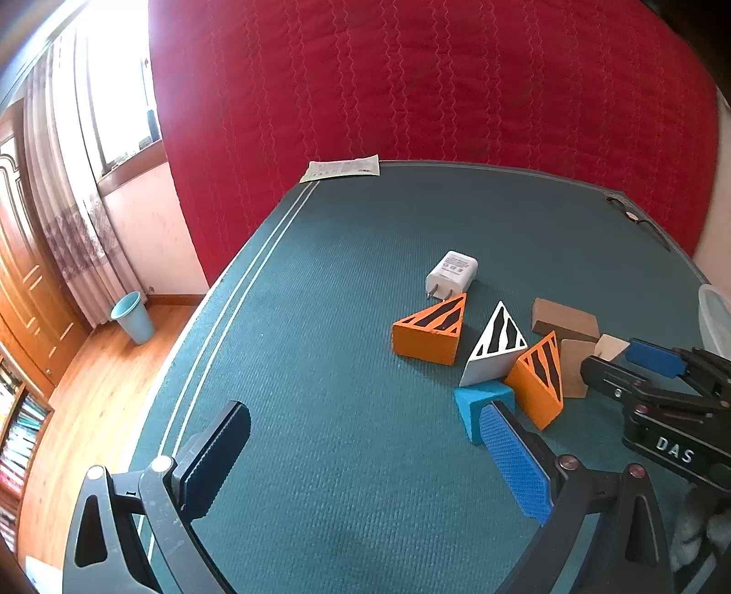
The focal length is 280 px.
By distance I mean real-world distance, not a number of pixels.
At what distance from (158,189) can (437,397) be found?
146.8 centimetres

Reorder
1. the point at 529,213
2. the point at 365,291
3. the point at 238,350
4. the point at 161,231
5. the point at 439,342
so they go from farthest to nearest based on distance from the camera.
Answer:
the point at 161,231
the point at 529,213
the point at 365,291
the point at 238,350
the point at 439,342

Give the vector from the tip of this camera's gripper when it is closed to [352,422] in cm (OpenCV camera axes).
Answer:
(-0.9, 2.4, 2.7)

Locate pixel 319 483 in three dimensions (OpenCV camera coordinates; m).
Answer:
(-0.026, 0.087, 0.133)

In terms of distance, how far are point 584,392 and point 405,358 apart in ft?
0.424

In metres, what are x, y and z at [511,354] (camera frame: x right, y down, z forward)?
(0.083, 0.019, 0.147)

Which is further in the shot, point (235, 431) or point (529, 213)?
point (529, 213)

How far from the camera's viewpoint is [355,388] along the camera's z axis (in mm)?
173

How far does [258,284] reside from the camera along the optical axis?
258 mm

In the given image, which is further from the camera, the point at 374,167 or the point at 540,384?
the point at 374,167

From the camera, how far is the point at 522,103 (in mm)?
384

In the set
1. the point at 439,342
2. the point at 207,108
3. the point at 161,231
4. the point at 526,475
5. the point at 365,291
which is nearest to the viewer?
the point at 526,475

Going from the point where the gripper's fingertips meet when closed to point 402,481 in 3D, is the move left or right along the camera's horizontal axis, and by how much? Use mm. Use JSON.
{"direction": "right", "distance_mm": 19}

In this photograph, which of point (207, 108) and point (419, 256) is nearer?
point (419, 256)

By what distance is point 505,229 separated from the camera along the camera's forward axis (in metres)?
0.297

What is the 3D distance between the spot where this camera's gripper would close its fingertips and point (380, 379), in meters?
0.047

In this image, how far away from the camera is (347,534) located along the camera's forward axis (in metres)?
0.112

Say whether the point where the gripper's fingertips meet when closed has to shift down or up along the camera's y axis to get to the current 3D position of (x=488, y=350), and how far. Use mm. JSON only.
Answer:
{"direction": "up", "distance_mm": 19}

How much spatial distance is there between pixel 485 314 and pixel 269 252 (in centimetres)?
23.2

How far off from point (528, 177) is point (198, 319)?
0.586m

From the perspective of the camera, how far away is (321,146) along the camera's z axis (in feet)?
1.705

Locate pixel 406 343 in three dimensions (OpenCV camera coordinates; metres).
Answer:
(0.024, 0.014, 0.176)

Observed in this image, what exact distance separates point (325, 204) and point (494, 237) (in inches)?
9.23

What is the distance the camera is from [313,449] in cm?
14.7

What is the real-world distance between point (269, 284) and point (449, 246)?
18.3 centimetres

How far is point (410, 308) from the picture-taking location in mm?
218

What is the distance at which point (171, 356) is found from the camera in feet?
0.670
